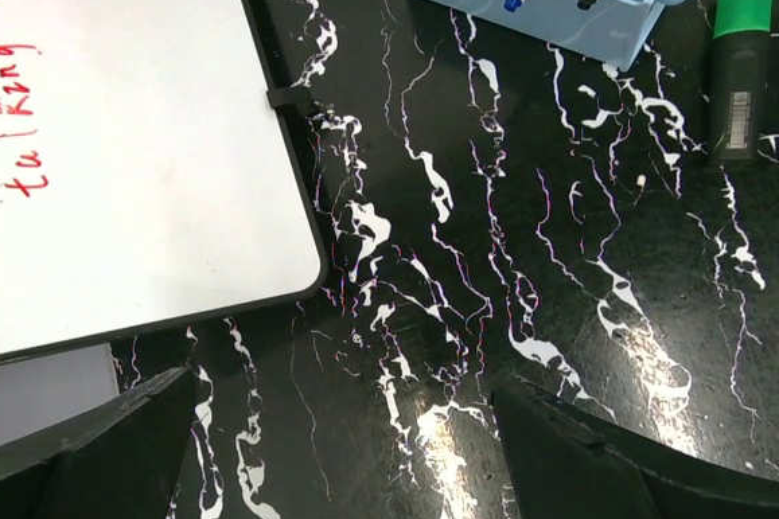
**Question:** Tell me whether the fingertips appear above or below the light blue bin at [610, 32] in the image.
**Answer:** In the image, the fingertips are below the light blue bin at [610, 32].

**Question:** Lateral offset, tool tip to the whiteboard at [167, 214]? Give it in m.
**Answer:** Maybe 0.11 m left.

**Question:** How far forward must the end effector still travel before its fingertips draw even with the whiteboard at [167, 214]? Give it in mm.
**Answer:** About 173 mm along the axis.

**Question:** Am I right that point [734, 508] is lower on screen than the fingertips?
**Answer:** Yes.

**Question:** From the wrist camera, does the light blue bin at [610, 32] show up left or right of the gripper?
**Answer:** Right, no doubt.

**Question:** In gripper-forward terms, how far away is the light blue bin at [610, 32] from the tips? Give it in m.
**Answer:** Roughly 0.23 m.

